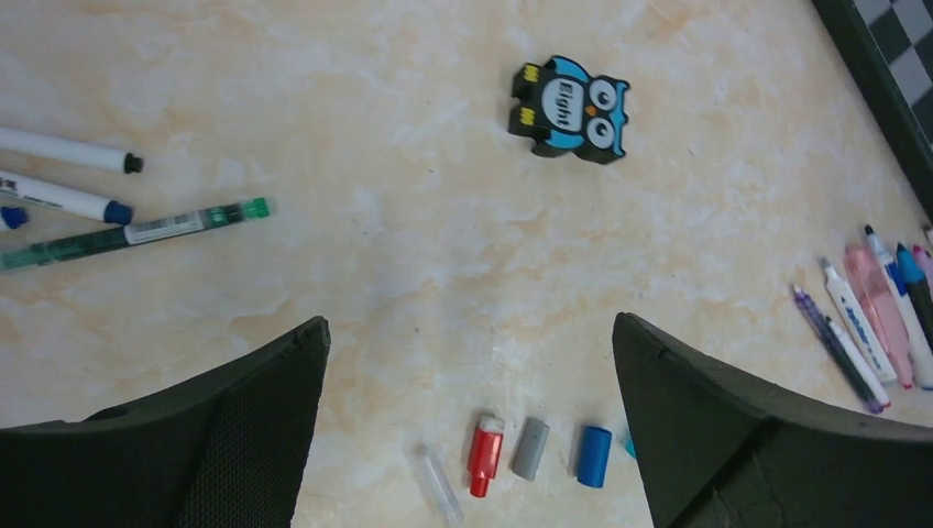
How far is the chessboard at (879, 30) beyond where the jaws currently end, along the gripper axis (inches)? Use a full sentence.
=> The gripper's remaining advance to be level with the chessboard at (879, 30) is 11.2 in.
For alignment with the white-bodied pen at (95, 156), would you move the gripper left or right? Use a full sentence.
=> Relative to the gripper, the white-bodied pen at (95, 156) is on the left.
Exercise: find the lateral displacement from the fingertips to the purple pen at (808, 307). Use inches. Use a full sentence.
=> Compared with the fingertips, the purple pen at (808, 307) sits off to the side by 9.3 in to the right.
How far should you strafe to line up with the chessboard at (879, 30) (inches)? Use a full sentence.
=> The left-right offset of the chessboard at (879, 30) with respect to the end effector is 12.1 in to the right.
